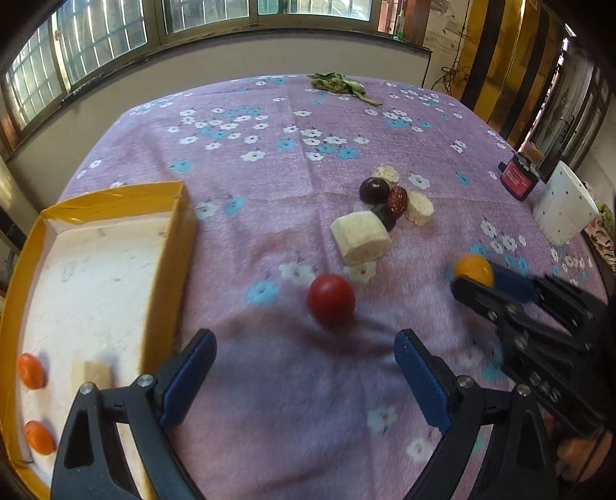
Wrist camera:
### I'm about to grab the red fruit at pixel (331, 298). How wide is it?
About 3 cm.

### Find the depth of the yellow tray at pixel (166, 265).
About 13 cm.

